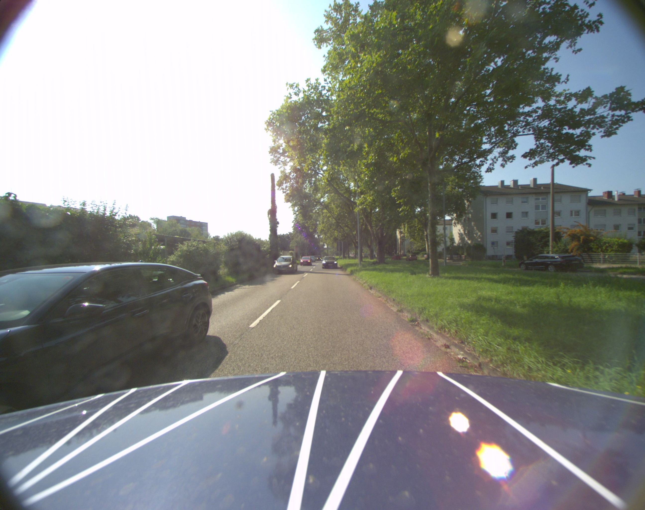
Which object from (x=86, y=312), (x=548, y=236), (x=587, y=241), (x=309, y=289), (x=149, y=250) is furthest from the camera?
(x=548, y=236)

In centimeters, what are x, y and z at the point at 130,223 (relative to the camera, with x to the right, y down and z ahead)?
(-581, -103, 679)

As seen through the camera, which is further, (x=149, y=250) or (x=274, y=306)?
(x=149, y=250)

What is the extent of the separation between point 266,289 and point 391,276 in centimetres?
641

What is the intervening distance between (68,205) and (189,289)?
510 centimetres

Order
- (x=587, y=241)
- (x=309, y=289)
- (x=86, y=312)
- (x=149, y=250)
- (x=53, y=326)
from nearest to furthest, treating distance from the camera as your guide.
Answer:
(x=53, y=326) → (x=86, y=312) → (x=149, y=250) → (x=309, y=289) → (x=587, y=241)

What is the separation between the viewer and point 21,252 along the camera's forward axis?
4.55m

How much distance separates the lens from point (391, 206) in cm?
1724

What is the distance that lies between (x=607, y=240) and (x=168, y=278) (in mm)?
35473

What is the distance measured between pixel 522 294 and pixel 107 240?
1152 cm

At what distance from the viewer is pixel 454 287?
715 cm

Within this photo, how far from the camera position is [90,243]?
19.2 feet

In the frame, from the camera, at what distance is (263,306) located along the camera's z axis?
7.61 meters

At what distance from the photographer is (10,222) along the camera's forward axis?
4358 mm

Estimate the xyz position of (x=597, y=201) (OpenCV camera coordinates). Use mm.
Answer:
(51603, -10647, 42736)

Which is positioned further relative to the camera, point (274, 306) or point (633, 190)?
point (633, 190)

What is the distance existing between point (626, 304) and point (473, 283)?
368 cm

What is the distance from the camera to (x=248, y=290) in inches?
440

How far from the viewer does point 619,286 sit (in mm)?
6824

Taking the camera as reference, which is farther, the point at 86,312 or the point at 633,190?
the point at 633,190

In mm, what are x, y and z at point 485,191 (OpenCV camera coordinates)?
(31043, -12745, 43529)

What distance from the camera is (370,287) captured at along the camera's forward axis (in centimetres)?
971

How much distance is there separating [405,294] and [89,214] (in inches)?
359
